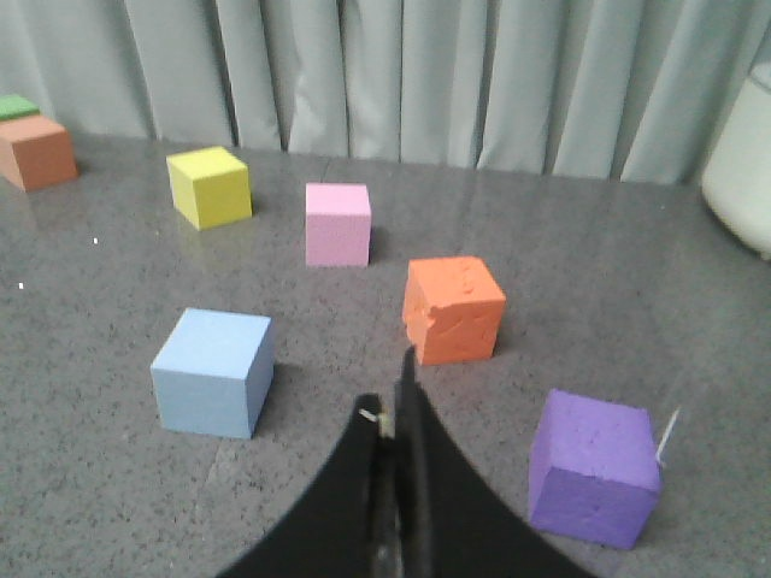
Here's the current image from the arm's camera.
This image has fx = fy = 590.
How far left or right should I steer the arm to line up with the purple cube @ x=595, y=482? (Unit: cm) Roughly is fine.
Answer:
right 11
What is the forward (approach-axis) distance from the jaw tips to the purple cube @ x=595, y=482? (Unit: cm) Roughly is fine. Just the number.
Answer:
16
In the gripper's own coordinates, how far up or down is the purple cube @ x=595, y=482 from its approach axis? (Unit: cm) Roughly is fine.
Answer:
down 14
